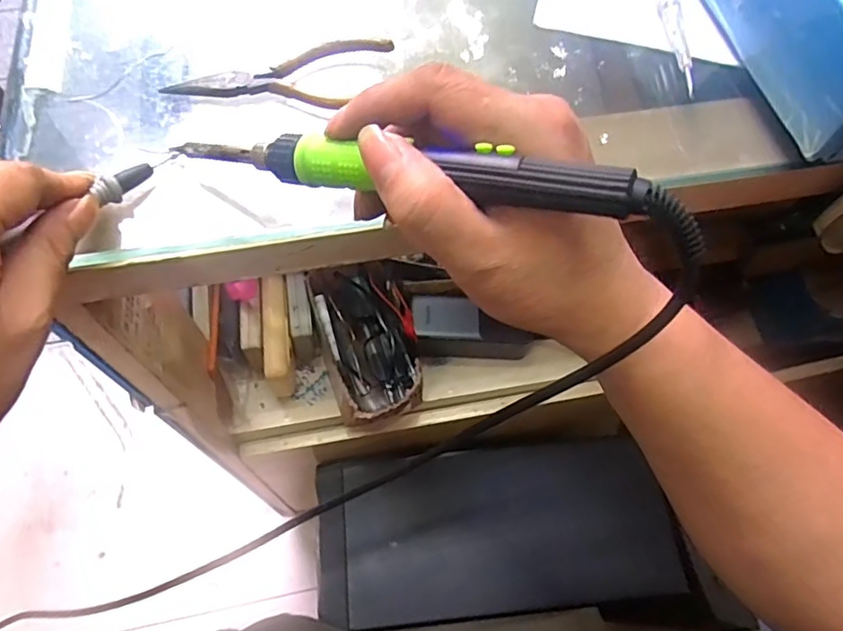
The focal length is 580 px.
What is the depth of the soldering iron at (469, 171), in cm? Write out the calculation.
Edge pixels: (175, 147), (698, 245)
Actual span parallel to the image plane ≈ 20.9 cm
Span in the image = sqrt((698 - 175)^2 + (245 - 147)^2) = 532 px
Depth = focal length * actual span / span in the image = 580 * 20.9 / 532 = 22.8 cm
